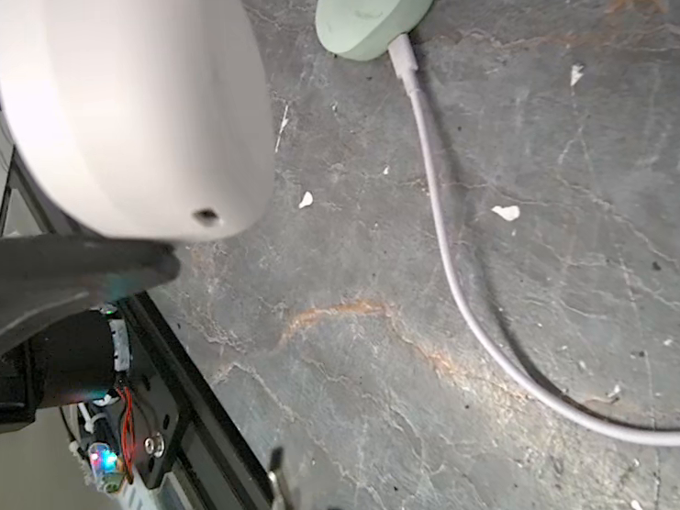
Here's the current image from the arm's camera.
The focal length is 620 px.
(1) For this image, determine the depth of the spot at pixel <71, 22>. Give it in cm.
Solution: 7.3 cm.
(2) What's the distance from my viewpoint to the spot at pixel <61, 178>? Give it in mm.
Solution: 80 mm.
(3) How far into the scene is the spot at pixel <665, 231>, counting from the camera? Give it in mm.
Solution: 226 mm.
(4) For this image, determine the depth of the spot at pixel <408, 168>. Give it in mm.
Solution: 302 mm.
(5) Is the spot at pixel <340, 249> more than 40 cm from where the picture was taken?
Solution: No.
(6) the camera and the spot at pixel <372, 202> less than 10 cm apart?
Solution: No.
